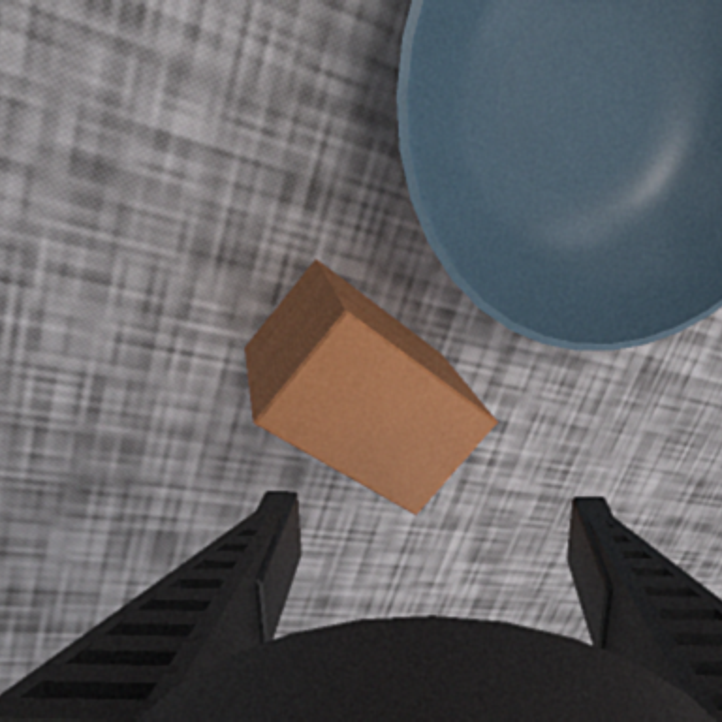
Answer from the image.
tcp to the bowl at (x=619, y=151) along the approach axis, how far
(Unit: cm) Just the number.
15.8
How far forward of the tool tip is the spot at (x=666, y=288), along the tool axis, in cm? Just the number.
13.7
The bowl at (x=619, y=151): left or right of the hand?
right
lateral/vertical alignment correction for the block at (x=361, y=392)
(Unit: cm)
2.4 left, then 0.6 up
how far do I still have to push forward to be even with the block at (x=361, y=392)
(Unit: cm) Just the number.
6.6
